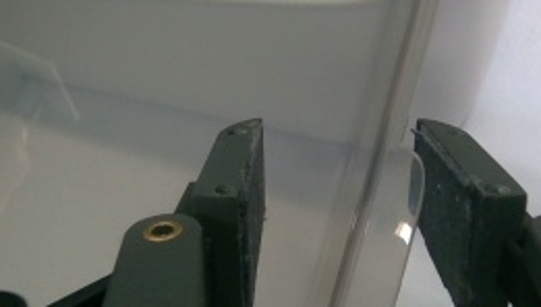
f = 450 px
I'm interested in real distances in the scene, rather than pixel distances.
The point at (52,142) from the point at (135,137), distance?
~58 millimetres
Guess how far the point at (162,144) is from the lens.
~222 millimetres
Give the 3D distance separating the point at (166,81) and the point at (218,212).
~141 millimetres
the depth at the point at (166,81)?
~203 millimetres
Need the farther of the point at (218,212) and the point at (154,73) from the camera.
the point at (154,73)
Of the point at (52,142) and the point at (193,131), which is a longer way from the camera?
the point at (52,142)
